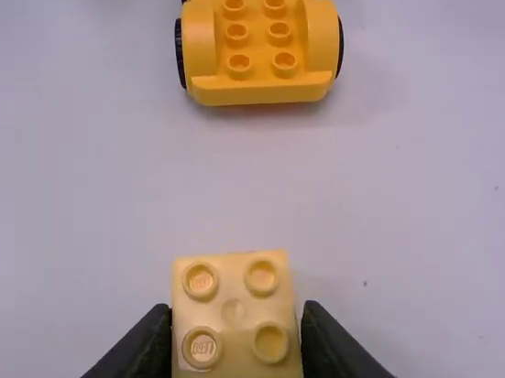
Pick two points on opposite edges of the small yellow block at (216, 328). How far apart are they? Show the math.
True span: about 3.1 cm
Edges: (172, 328), (299, 328)
Apparent span = 299 - 172 = 127 px
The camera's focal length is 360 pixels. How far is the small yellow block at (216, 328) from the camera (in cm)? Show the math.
Depth = focal length * true span / apparent span = 360 * 3.1 / 127 = 8.8 cm
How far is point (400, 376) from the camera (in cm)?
10.2
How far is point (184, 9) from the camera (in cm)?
12.6
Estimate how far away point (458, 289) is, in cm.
11.3
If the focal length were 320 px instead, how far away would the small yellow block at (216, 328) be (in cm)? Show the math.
Depth = focal length * true span / apparent span = 320 * 3.1 / 127 = 7.8 cm
